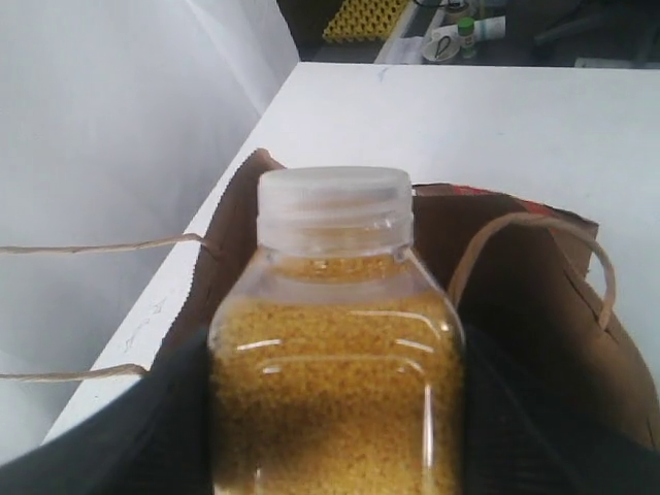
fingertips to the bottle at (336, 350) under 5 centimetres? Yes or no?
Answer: yes
